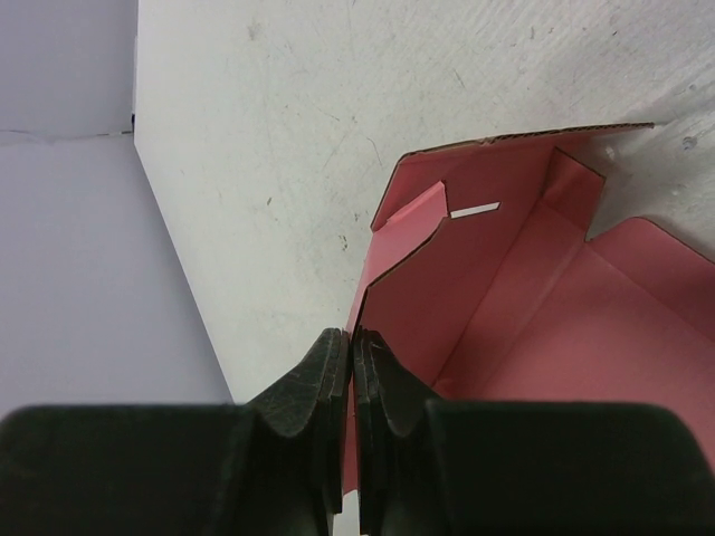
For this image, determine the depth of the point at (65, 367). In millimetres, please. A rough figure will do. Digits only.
632
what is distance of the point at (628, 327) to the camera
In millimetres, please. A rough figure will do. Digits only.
153
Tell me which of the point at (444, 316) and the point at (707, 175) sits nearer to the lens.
point at (707, 175)
